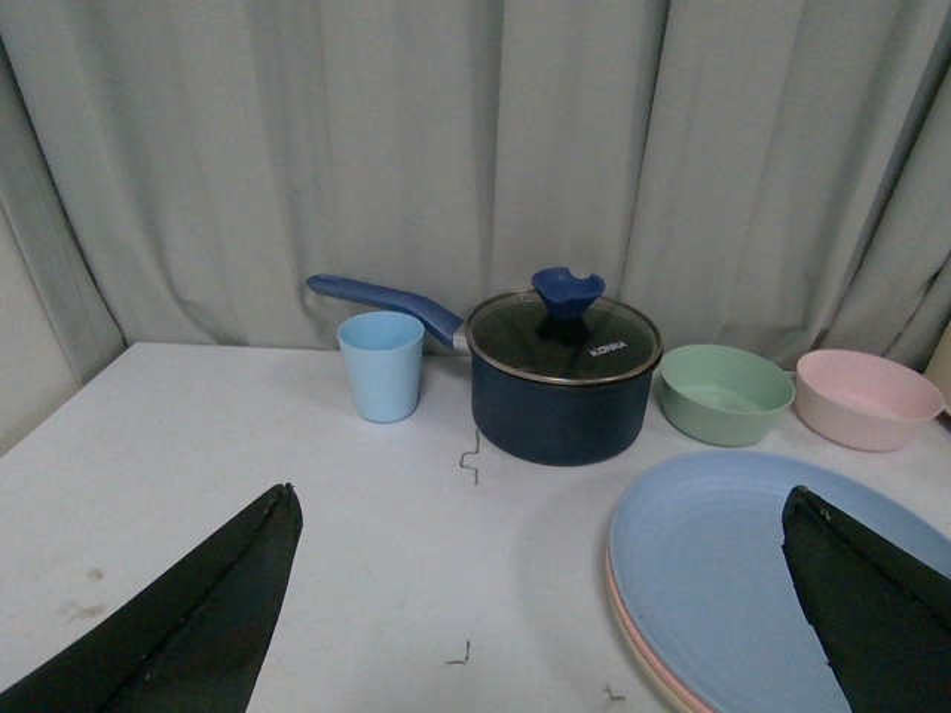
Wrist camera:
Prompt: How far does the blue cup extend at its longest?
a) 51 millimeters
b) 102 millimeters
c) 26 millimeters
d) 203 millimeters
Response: b

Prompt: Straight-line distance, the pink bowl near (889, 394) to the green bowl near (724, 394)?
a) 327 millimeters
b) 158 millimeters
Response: b

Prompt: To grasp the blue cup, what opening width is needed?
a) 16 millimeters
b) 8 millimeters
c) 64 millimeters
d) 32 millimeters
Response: c

